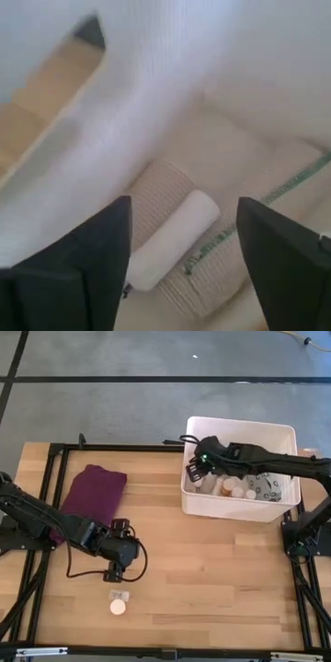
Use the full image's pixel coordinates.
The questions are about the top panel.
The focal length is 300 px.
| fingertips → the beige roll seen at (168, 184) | 13 cm |
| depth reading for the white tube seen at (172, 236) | 22 cm |
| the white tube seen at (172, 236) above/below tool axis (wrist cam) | 7 cm down |
